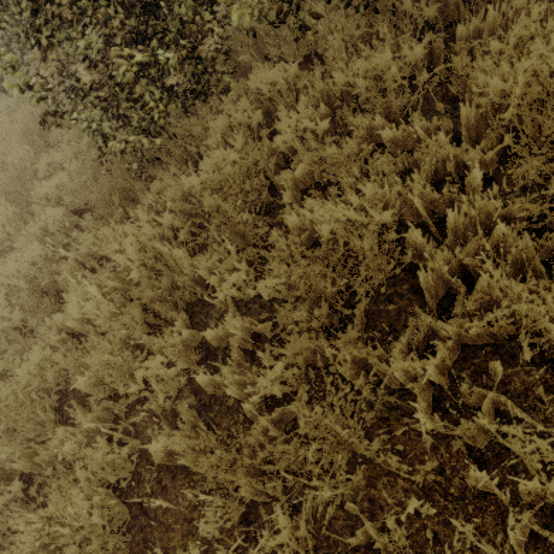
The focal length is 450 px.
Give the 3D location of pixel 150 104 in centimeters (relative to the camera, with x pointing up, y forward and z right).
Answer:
(125, 318, -92)

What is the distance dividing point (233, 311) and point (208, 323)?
0.38 m

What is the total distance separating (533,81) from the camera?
9.50 ft

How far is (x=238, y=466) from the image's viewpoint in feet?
9.44

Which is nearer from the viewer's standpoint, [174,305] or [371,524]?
[371,524]

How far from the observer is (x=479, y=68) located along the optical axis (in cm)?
328

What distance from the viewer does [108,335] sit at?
3.64m

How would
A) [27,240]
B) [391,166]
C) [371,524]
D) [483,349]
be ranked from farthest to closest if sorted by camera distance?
[27,240] → [391,166] → [483,349] → [371,524]

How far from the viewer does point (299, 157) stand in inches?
153

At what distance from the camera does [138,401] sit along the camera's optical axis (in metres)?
3.64

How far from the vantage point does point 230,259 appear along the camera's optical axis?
3574 mm

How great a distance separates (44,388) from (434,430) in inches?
132

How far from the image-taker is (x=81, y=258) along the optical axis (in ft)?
15.3

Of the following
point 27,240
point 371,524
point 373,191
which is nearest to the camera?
point 371,524

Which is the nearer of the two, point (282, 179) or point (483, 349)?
point (483, 349)

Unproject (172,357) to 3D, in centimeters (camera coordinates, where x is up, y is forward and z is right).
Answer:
(-62, 338, -82)

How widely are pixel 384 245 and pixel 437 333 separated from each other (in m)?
0.59

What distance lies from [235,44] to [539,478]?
4.55 meters

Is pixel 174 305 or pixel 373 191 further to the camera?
pixel 174 305

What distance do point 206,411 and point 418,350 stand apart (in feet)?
5.10

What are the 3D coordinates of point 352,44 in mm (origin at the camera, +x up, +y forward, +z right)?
(2075, 4175, 636)

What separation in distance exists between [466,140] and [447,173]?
24 cm

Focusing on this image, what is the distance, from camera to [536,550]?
2304mm
